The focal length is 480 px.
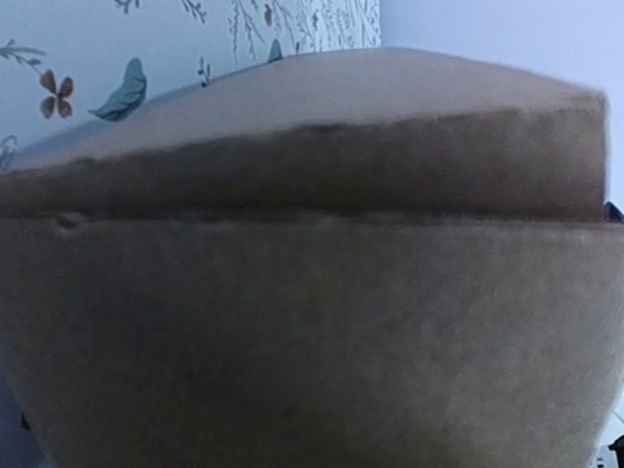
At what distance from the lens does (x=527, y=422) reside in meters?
0.052

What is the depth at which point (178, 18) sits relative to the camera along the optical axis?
148 mm

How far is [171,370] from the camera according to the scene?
0.179 ft

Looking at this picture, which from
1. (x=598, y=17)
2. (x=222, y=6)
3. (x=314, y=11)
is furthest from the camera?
(x=598, y=17)

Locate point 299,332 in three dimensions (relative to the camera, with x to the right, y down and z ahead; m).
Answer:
(-0.001, 0.011, 0.052)

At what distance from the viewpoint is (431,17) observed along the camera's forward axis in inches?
27.38

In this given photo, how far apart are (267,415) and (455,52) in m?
0.742

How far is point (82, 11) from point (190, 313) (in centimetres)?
9.4

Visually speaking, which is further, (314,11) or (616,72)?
(616,72)

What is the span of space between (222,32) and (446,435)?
6.90 inches

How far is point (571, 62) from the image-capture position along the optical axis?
0.643m

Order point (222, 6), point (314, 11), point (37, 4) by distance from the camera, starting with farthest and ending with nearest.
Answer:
point (314, 11)
point (222, 6)
point (37, 4)

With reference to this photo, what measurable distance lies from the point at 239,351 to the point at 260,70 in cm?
14.6

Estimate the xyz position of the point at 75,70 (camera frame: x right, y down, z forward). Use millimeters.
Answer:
(-59, -41, 104)

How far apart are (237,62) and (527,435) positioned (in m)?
0.185

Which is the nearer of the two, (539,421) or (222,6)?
(539,421)

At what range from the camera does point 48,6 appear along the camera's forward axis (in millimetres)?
92

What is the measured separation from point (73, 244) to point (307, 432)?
0.119 ft

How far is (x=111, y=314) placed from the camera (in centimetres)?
5.4

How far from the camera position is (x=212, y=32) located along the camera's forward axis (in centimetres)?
17.3

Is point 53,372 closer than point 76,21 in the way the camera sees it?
Yes

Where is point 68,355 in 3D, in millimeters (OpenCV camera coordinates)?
(-32, 16, 57)

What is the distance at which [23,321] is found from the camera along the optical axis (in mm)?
57
